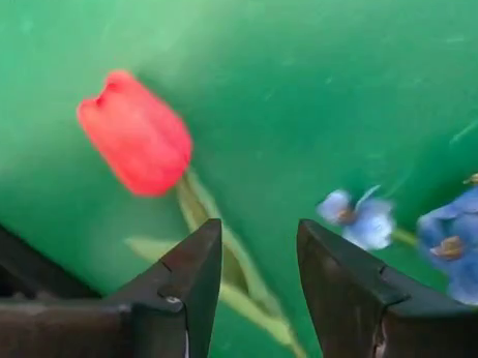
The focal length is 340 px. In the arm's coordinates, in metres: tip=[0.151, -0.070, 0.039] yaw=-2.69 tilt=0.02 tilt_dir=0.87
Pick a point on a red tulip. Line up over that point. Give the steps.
Red tulip: pixel (135, 132)
Where the gripper would land: (240, 165)
Offset right in the image: about -0.043 m
Offset up in the image: about 0.025 m
Image right, in the arm's axes = (cos(yaw), sin(yaw)) = (cos(-2.69), sin(-2.69)) = (-0.900, -0.436)
Image up, in the arm's axes = (-sin(yaw), cos(yaw)) = (0.436, -0.900)
Move = offset right * image right + offset up * image up = -0.043 * (-0.900, -0.436) + 0.025 * (0.436, -0.900) = (0.050, -0.004) m
Target = tip + move = (0.151, -0.070) + (0.050, -0.004) = (0.201, -0.074) m
Length of the move = sqrt(0.050^2 + (-0.004)^2) = 0.050 m
Already lined up (within 0.02 m)? 0.050 >= 0.02, so no
